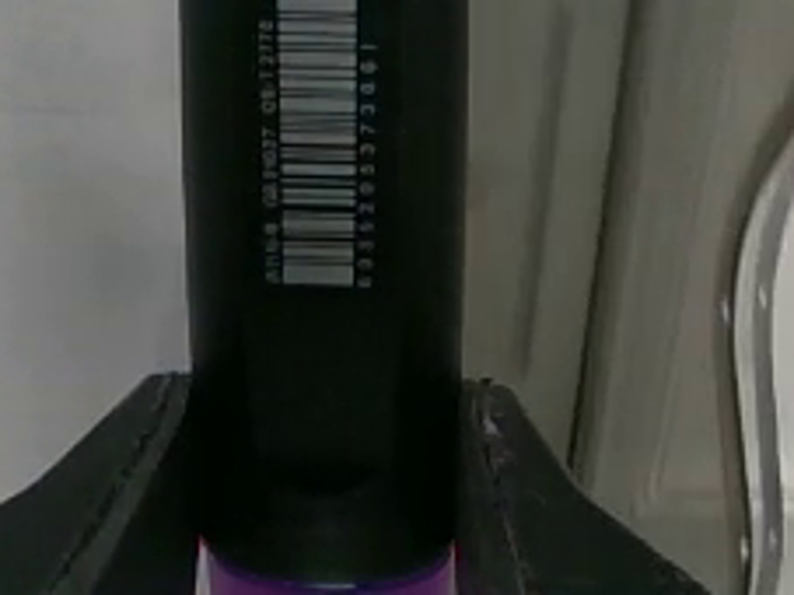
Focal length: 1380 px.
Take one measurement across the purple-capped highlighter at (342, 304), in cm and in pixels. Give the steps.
True size: about 2.5 cm
Opposite edges: (190, 304), (459, 304)
Apparent size = 459 - 190 = 269 px
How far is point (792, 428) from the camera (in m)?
0.296
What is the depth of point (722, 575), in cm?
30.6
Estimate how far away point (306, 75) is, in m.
0.117
